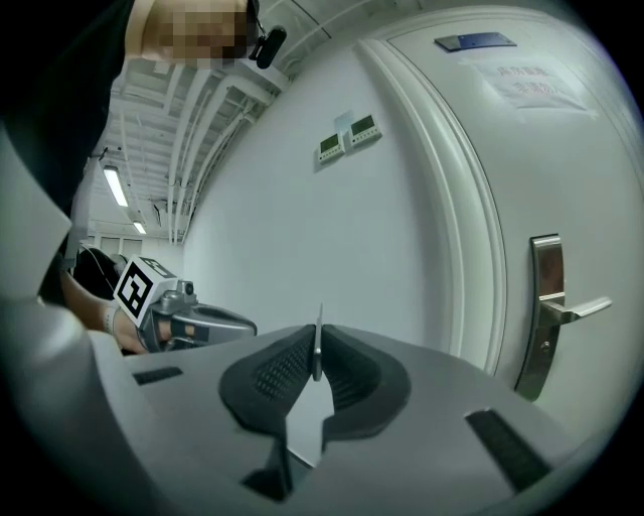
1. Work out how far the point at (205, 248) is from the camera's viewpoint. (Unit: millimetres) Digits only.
1351
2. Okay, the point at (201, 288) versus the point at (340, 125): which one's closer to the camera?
point at (340, 125)
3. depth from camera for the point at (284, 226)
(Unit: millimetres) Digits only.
531
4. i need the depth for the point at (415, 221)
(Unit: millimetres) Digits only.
272
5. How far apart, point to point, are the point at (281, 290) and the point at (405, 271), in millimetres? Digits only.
406
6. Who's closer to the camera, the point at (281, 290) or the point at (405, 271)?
point at (405, 271)
